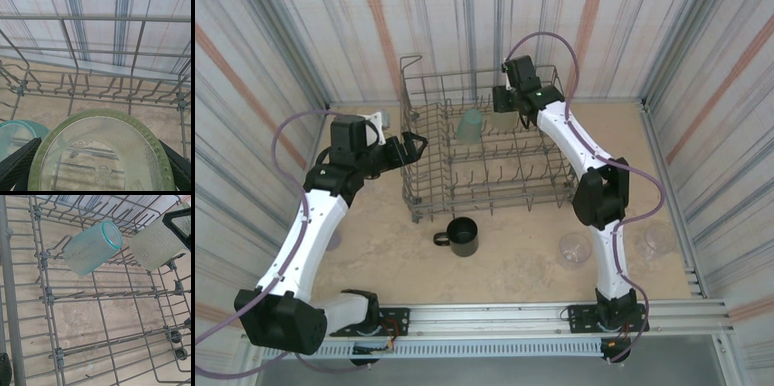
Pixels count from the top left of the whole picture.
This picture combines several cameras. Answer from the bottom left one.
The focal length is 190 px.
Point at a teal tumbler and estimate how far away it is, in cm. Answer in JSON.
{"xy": [91, 247], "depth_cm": 33.1}
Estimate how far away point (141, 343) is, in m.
0.48
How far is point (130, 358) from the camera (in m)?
0.44
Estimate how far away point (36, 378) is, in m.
0.32
